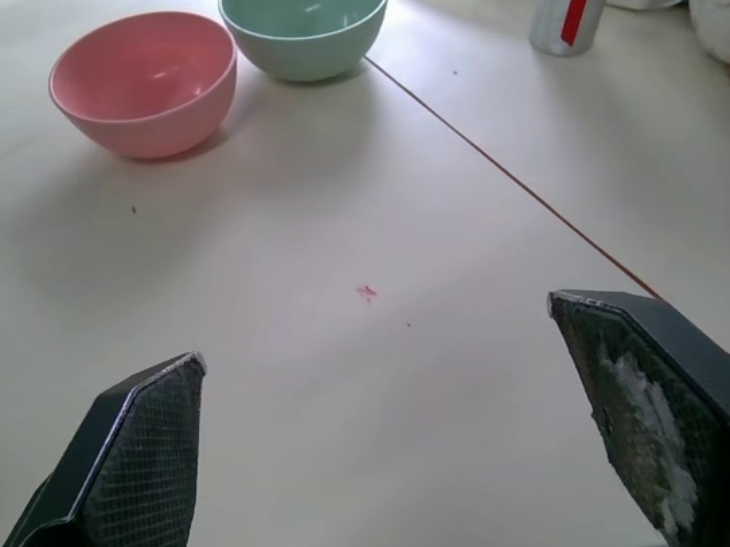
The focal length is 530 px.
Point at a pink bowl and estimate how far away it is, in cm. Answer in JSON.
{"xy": [145, 82], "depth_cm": 41.7}
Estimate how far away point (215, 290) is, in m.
0.311
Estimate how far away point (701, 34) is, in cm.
39.4
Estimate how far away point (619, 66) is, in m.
0.408
